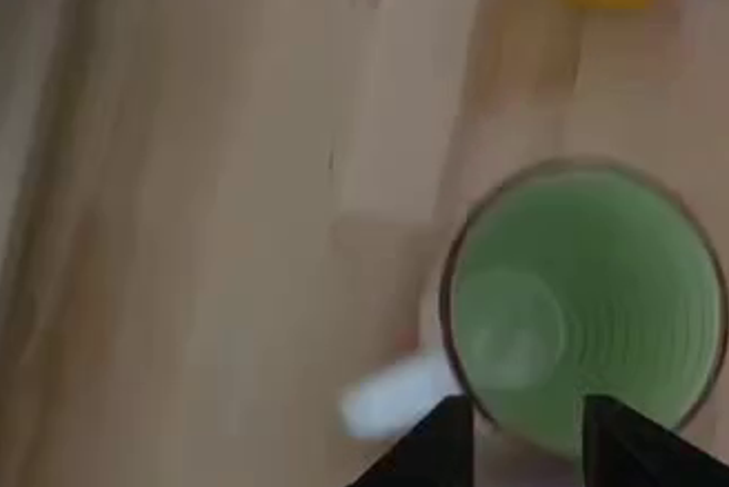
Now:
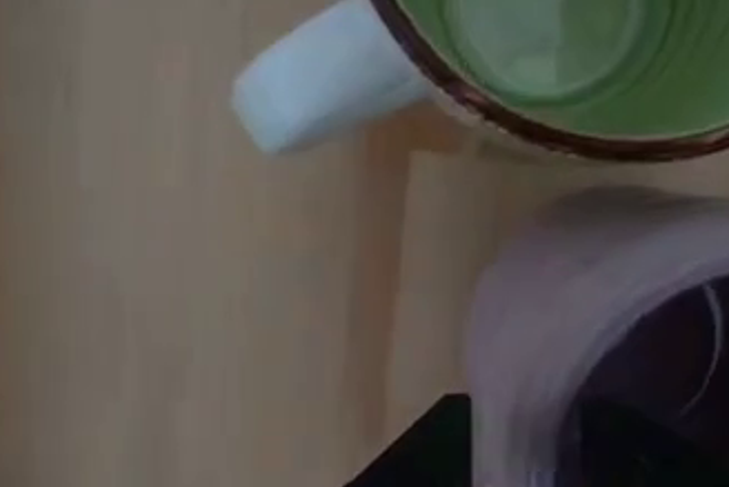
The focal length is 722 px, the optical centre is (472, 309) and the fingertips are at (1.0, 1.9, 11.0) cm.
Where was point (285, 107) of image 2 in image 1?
[376, 416]
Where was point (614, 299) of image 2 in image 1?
out of view
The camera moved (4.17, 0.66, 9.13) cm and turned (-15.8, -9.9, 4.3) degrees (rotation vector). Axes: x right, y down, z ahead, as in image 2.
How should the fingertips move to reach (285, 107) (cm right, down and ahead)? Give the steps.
Same point in image 1: (376, 416)
Lens distortion: small
Corrected for the turn = (376, 416) rotated by (15.8, 9.9, -4.3) degrees = (503, 217)
Shift in x = 503 − 285 = 218 px
Pixels from centre = 503 − 472 = 31 px
Depth = (focal length × move right − pixels from centre × move ahead) ÷ shift = (722 × 4.17 − 31 × 9.13) ÷ 218 = (3010.74 − 283.03) ÷ 218 = 2727.71 ÷ 218 = 12.5 cm
Right of the camera = (x − centre x) × depth ÷ focal length = (285 − 472) × 12.5 ÷ 722 = -3.2 cm
Down from the camera = (y − centre y) × depth ÷ focal length = (107 − 309) × 12.5 ÷ 722 = -3.5 cm
Offset = (right, down, depth) − fingertips = (-3.2, -3.5, 12.5) − (1.0, 1.9, 11.0) = (-4.2, -5.4, 1.5) cm
Between the fingers? no
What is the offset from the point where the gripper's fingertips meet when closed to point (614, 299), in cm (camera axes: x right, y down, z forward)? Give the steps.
Same point in image 1: out of view, so can't triangulate
Depth by eye ≈ 10.4 cm
Right of the camera = (x − centre x) × depth ÷ focal length = (614 − 472) × 10.4 ÷ 722 = 2.0 cm
Down from the camera = (y − centre y) × depth ÷ focal length = (299 − 309) × 10.4 ÷ 722 = -0.1 cm
Offset = (right, down, depth) − fingertips = (2.0, -0.1, 10.4) − (1.0, 1.9, 11.0) = (1.0, -2.0, -0.6) cm
Between the fingers? no
